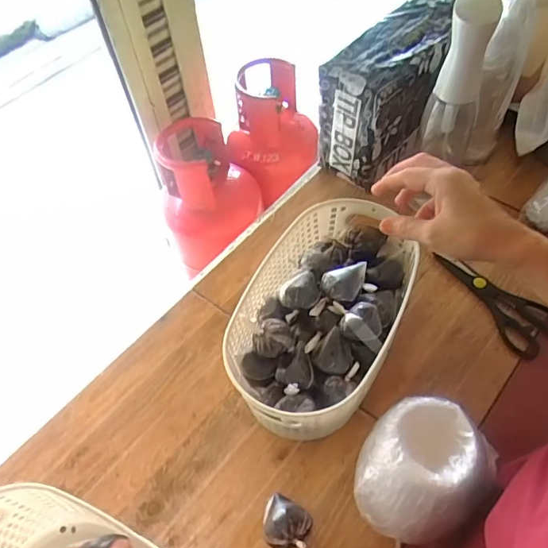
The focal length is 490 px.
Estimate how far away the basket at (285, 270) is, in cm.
57.2
